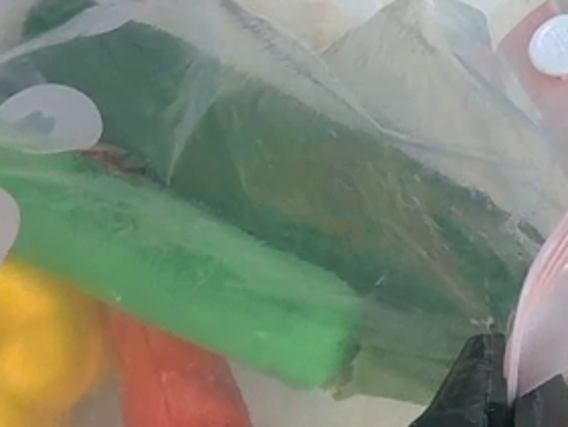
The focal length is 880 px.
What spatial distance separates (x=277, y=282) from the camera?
0.698 ft

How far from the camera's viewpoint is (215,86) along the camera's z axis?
23.8 centimetres

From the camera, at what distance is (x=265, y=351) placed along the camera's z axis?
213 mm

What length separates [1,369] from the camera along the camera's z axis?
0.218 m

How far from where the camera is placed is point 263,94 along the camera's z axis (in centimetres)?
23.3
